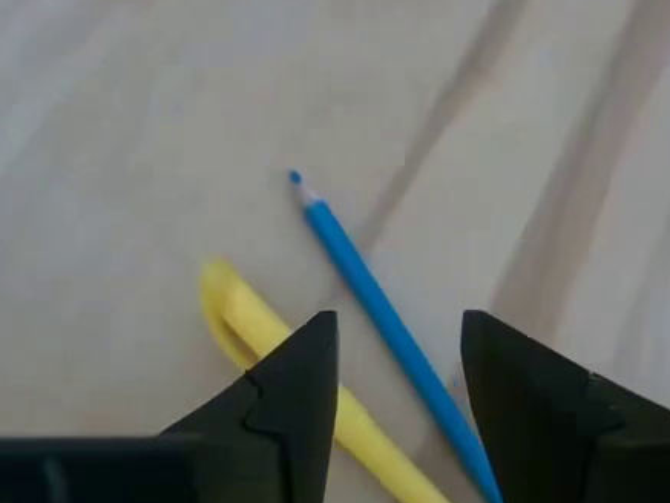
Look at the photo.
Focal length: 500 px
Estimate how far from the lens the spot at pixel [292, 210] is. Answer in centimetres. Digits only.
15.0
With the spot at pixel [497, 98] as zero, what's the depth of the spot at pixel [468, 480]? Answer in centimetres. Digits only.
-2.5
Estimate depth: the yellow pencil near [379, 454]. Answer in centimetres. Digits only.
13.6
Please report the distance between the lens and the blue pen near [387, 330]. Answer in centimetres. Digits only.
14.6
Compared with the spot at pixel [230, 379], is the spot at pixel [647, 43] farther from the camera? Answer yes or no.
yes
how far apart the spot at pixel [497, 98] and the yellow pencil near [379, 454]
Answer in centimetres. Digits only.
12.3
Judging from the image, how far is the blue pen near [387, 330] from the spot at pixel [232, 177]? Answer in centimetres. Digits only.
6.4
